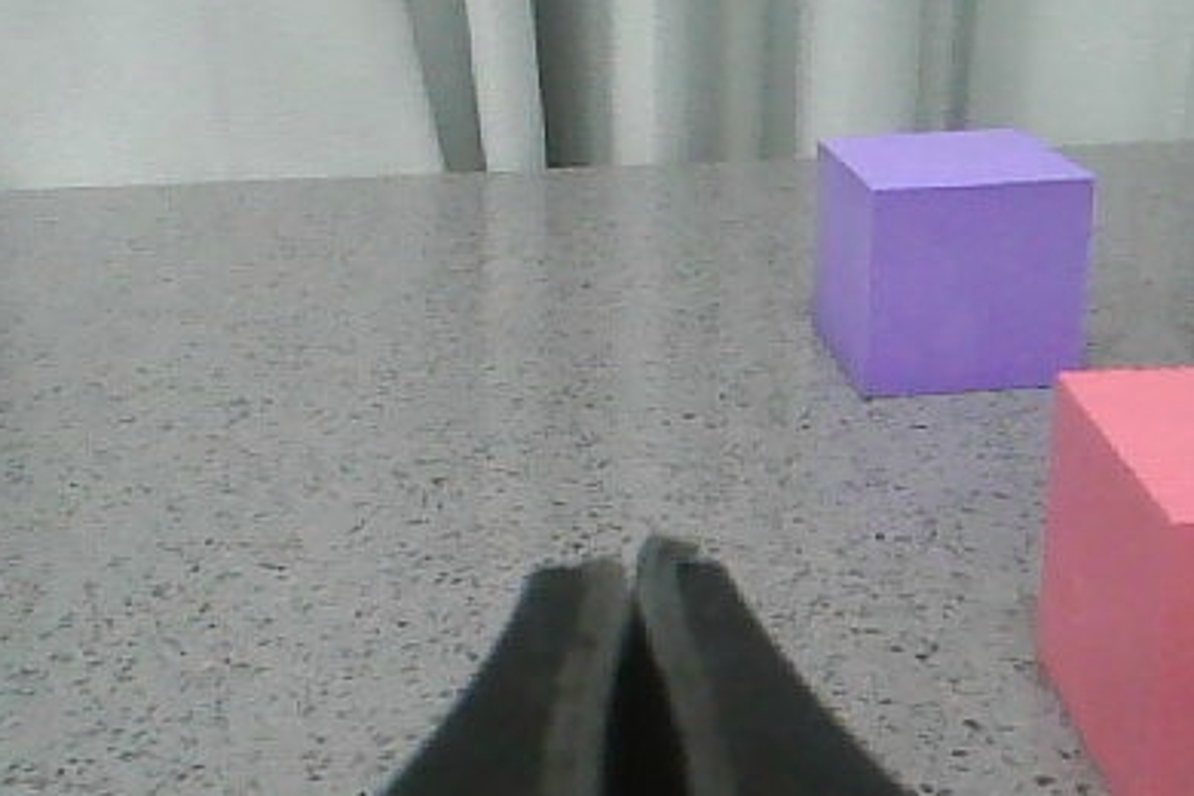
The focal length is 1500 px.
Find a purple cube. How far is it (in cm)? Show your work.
Pixel: (950, 231)
Opposite edges: (818, 263), (1085, 263)
Size in the image = 1085 - 818 = 267 px
True size: about 7.7 cm
Distance = focal length * true size / size in the image = 1500 * 7.7 / 267 = 43.3 cm
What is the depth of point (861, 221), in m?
0.41
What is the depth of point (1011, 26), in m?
0.68
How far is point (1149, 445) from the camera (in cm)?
24.5
